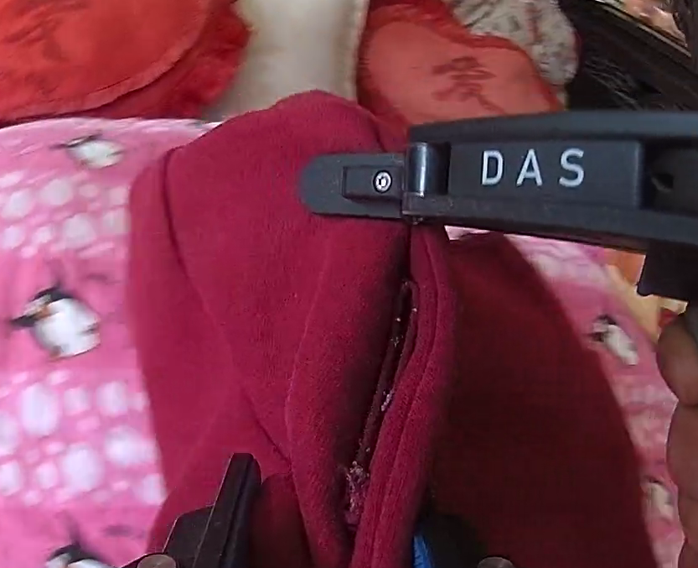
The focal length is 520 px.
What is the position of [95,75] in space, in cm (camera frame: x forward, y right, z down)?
(50.9, -28.3, -24.8)

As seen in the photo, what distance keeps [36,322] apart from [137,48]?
1.392 ft

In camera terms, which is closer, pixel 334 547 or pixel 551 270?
pixel 334 547

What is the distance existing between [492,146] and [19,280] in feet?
0.834

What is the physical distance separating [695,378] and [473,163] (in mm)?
62

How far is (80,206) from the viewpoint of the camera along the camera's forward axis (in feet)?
0.898

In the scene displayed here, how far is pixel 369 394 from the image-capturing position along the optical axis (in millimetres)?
100

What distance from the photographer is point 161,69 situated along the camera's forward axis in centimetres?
53.3

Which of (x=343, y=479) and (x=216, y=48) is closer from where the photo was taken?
(x=343, y=479)

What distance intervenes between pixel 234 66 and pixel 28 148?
1.139 feet

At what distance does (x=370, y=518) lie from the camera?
0.279 ft

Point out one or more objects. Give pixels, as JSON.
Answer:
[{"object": "dark red fleece garment", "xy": [280, 340]}]

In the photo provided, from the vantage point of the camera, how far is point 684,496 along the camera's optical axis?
3.47 inches

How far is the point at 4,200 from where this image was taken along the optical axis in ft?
0.839

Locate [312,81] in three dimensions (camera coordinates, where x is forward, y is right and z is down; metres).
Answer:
(0.689, -0.047, -0.286)

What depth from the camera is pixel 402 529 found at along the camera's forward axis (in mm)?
83

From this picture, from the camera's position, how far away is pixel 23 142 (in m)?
0.297

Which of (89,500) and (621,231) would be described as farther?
(89,500)
